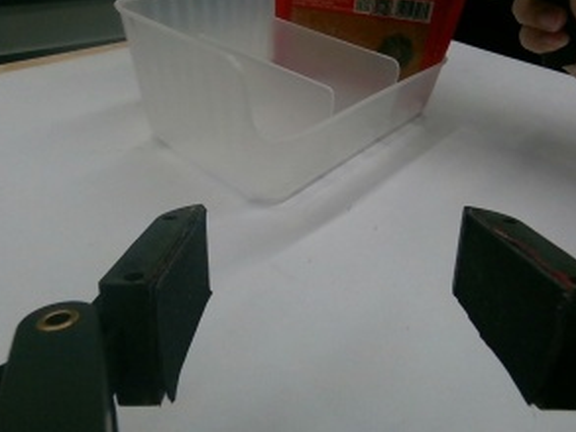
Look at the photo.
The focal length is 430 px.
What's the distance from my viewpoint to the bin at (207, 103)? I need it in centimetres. approximately 23.6 centimetres
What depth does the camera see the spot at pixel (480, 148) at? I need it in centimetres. approximately 34.9 centimetres
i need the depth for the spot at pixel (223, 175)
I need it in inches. approximately 10.7 inches
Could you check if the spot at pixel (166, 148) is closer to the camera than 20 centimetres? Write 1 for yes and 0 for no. 0
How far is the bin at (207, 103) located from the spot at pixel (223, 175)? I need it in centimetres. approximately 5.2 centimetres
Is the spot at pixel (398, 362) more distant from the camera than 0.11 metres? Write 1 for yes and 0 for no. 1
